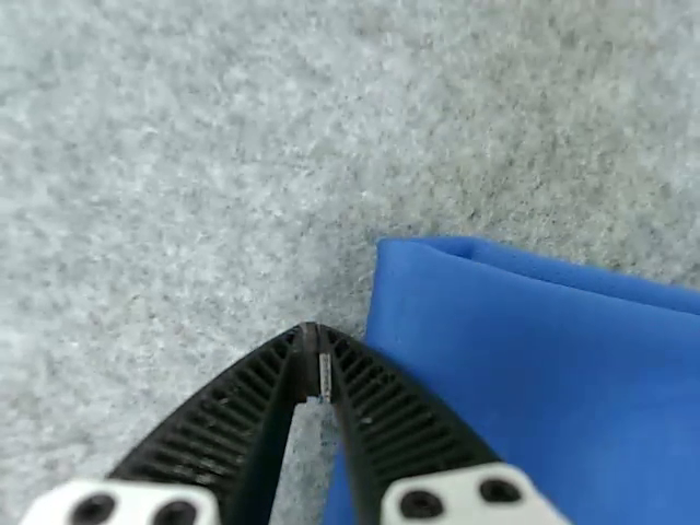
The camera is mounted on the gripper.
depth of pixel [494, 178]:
5.0 inches
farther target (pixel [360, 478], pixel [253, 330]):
Pixel [253, 330]
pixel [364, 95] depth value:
4.6 inches
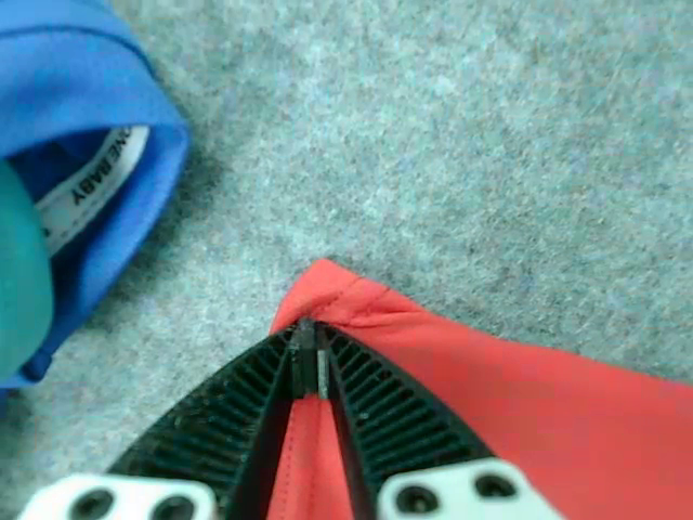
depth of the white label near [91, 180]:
4.4 inches
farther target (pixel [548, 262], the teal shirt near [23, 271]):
Pixel [548, 262]
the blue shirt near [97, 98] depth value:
3.4 inches
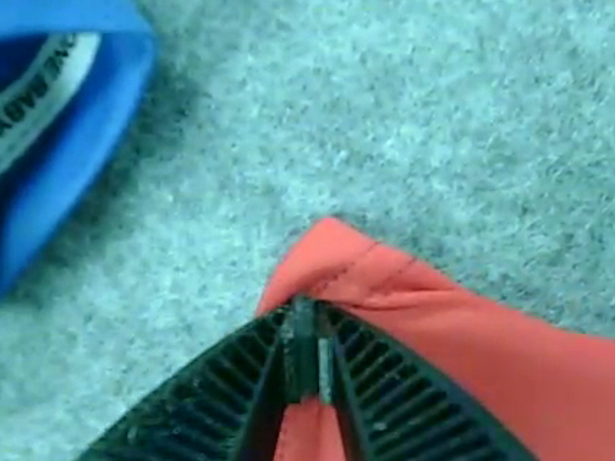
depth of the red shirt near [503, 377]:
5.1 inches
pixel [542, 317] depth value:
5.2 inches
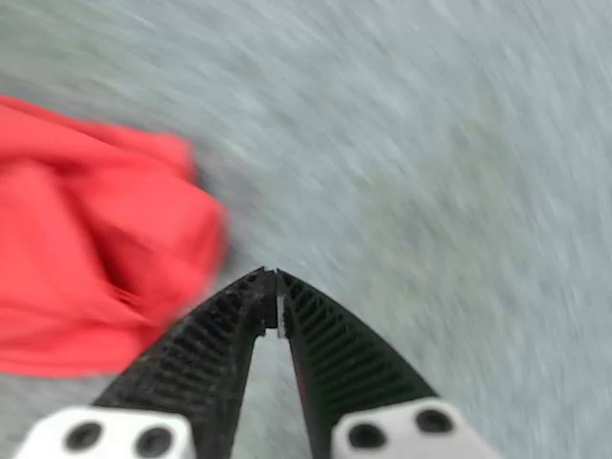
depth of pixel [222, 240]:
8.8 inches
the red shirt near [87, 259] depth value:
7.8 inches
